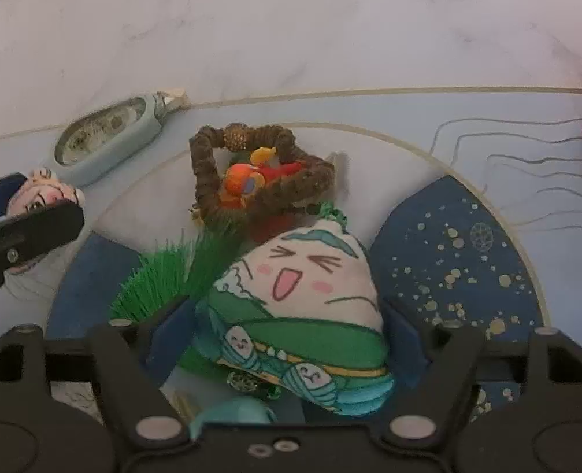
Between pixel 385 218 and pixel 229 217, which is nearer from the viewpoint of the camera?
pixel 229 217

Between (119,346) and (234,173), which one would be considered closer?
(119,346)

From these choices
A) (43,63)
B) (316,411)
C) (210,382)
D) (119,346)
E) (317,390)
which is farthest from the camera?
(43,63)

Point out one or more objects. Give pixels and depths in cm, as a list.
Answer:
- printed mat (470,133): 19.7 cm
- blue mat (447,249): 17.7 cm
- green dumpling-shaped plush (297,307): 12.7 cm

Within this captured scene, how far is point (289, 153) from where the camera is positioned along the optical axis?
19.8cm

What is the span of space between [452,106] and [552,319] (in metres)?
0.12

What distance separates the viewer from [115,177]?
24.0 cm

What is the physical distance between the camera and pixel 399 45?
0.23 m

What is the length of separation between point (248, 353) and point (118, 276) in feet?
0.36

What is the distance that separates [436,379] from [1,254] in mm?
142

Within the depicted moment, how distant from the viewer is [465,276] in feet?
0.56

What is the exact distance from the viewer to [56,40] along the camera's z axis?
340 millimetres

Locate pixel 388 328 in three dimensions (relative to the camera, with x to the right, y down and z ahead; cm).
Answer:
(2.9, 2.8, 12.4)

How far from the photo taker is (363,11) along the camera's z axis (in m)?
0.25

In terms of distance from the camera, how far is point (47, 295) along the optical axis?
0.713 ft

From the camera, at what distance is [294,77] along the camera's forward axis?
0.24 meters

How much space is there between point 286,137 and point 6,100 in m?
0.30

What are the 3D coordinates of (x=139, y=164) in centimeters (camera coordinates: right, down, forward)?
(-8.9, -4.1, 23.9)
